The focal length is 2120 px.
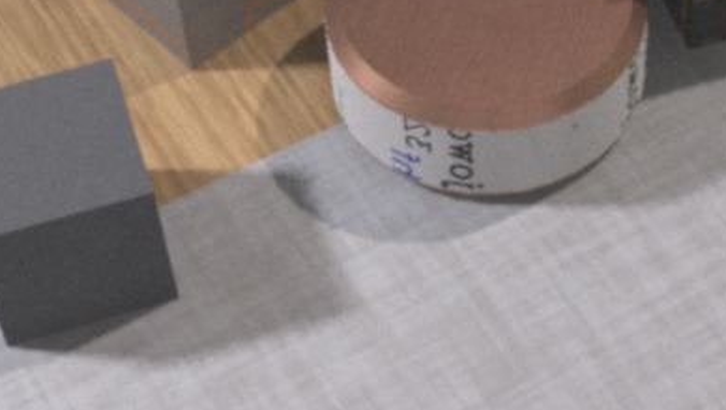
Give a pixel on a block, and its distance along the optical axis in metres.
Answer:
(57, 201), 0.510 metres

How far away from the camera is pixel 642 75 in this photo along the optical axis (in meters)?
0.566

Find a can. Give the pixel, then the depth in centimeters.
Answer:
[487,40], 54.5 centimeters

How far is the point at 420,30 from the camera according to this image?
54.9 centimetres

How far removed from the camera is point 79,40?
60.2 centimetres

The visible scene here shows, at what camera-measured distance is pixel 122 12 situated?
0.606m
